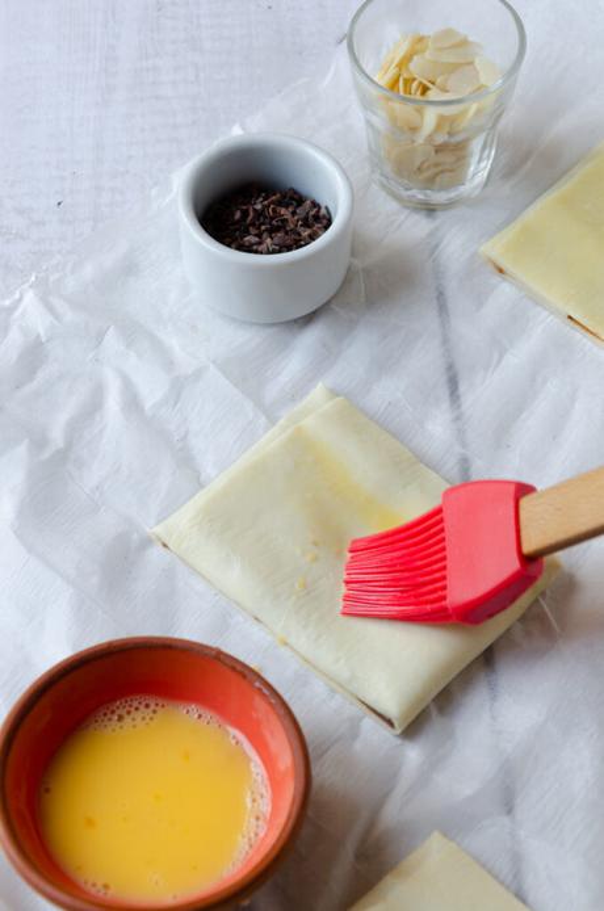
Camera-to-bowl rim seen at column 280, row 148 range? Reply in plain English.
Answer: The camera's distance to the bowl rim seen at column 280, row 148 comes out to 72.0 cm.
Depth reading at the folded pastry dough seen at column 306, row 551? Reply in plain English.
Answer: The distance between the lens and the folded pastry dough seen at column 306, row 551 is 65.7 cm.
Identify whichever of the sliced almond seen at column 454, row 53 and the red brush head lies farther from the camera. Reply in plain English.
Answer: As for the sliced almond seen at column 454, row 53 and the red brush head, the farther away is the sliced almond.
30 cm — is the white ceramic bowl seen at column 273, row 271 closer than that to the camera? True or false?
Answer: false
